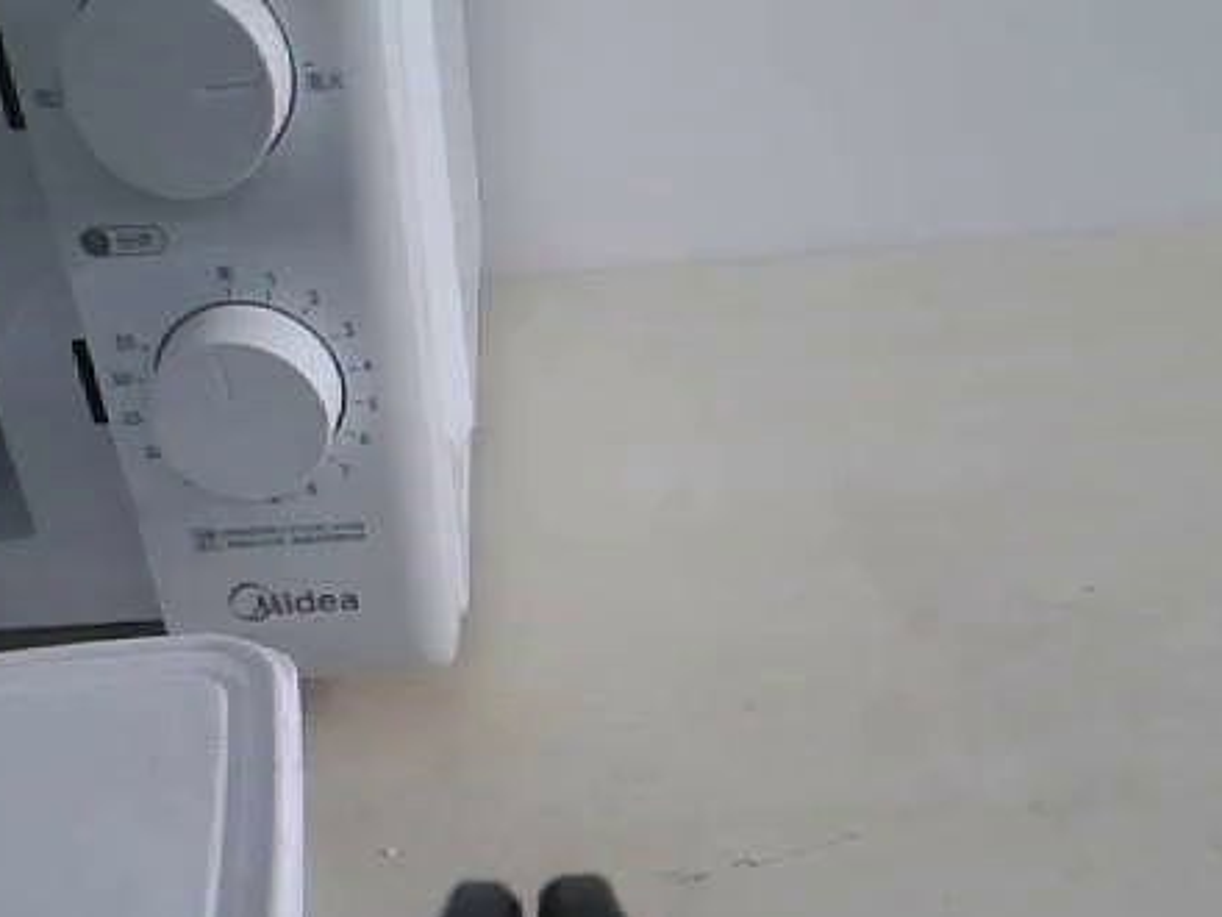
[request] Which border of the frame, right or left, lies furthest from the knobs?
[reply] right
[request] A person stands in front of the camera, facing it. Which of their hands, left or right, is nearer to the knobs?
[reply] right
